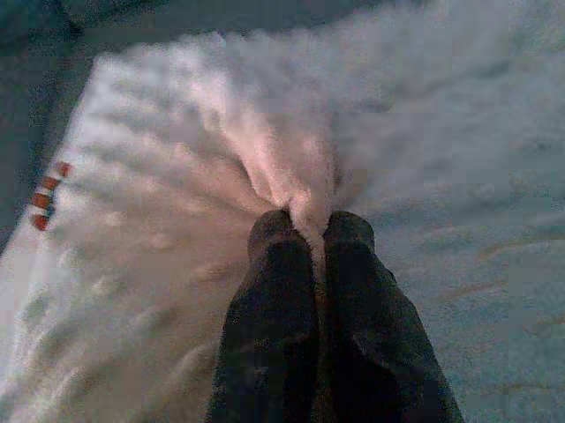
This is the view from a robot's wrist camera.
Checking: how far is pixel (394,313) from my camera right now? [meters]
The camera is 0.061 meters from pixel (394,313).
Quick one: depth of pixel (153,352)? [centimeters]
About 7.9 centimeters from the camera.
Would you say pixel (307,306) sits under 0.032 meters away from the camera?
no
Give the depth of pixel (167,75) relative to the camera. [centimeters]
Its depth is about 14.0 centimeters.
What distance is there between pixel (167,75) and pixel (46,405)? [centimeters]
About 11.4 centimeters, straight-line.
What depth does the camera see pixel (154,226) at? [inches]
Depth: 4.1 inches.
